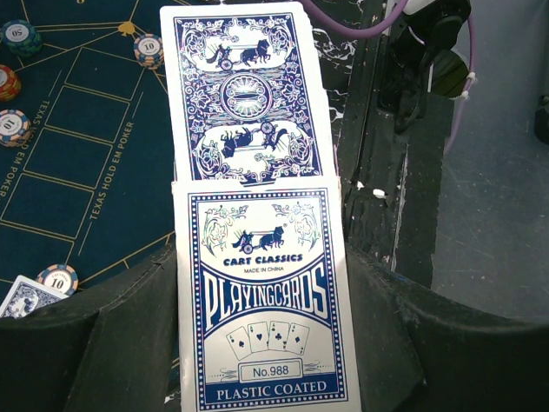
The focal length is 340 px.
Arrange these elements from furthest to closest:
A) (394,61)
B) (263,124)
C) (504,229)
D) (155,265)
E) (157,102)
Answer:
(394,61), (504,229), (157,102), (263,124), (155,265)

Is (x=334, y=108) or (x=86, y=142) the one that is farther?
(x=334, y=108)

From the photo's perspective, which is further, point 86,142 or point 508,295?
point 508,295

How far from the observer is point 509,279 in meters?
0.46

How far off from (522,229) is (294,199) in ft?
1.61

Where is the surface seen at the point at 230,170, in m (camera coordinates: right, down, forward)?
(-0.017, -0.014, 0.134)

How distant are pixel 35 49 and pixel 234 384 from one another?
0.53 meters

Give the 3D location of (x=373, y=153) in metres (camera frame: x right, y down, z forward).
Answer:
(0.139, -0.074, 0.481)

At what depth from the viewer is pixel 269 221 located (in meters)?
0.13

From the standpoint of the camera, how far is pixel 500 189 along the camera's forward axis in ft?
1.62

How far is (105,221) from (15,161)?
13.4cm

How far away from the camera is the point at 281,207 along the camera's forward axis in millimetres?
133

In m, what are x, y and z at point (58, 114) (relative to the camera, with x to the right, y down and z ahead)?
(-0.274, -0.116, 0.424)

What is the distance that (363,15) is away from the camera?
541mm

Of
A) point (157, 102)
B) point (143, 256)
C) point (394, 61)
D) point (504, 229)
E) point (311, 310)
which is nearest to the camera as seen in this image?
point (311, 310)

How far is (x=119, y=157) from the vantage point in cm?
42.1

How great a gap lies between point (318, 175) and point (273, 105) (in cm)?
3.5

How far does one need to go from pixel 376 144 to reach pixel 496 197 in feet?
0.62

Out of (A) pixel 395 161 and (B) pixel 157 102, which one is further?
(A) pixel 395 161

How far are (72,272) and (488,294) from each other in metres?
0.51

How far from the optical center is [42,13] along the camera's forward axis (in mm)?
457

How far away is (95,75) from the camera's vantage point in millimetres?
445

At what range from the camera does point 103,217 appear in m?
0.40
